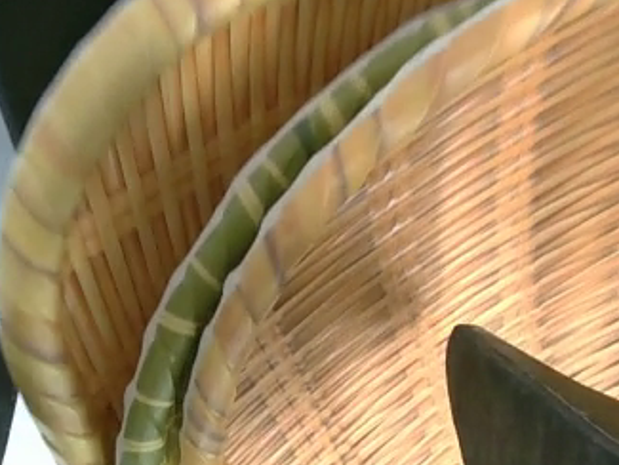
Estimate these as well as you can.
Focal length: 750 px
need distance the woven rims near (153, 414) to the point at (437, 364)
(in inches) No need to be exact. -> It comes to 3 in.
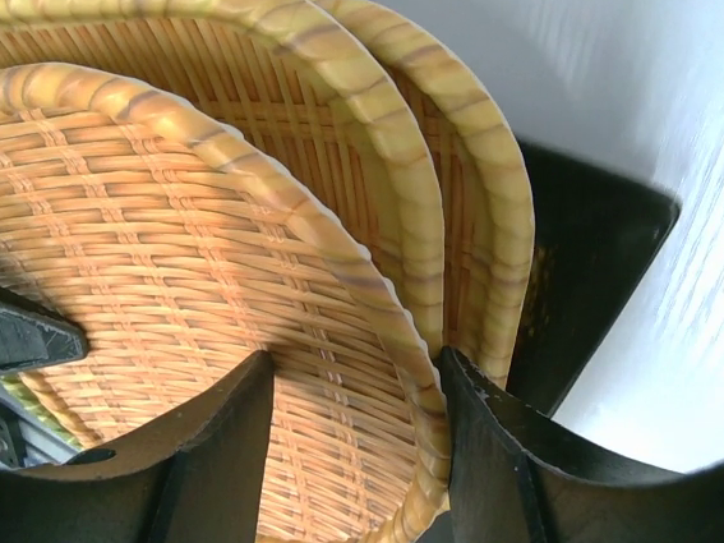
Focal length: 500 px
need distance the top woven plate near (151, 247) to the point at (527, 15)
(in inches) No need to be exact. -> It comes to 5 in.
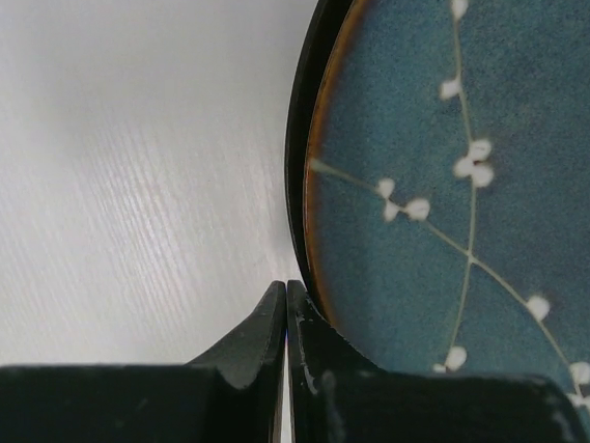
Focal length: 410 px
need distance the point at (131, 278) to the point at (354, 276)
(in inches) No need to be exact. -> It comes to 4 in.
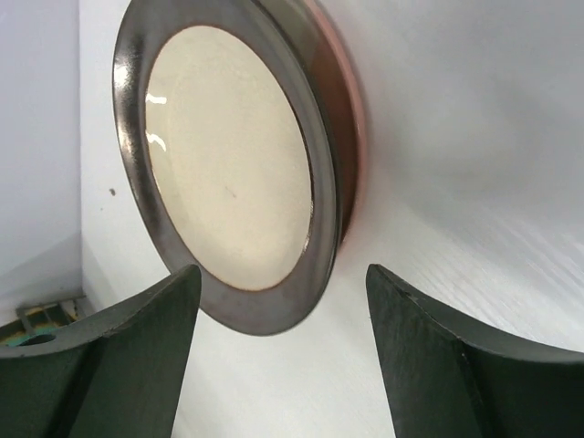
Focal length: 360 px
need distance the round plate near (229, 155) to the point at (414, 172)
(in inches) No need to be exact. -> It comes to 5 in.
